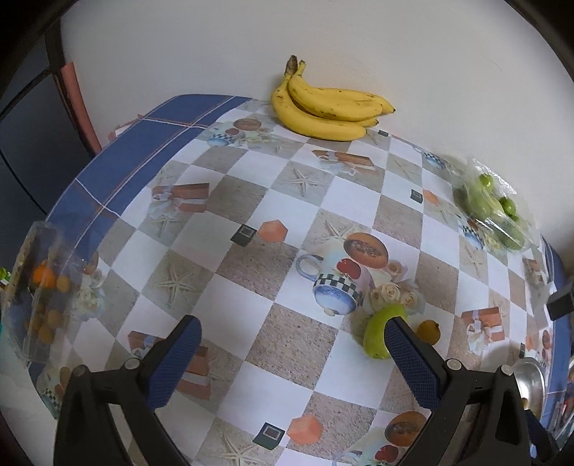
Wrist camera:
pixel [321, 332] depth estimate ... 18.8 cm
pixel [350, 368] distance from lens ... 17.2 cm
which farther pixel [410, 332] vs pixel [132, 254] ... pixel [132, 254]
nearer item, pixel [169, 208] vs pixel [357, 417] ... pixel [357, 417]
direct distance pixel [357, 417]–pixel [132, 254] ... 29.2 cm
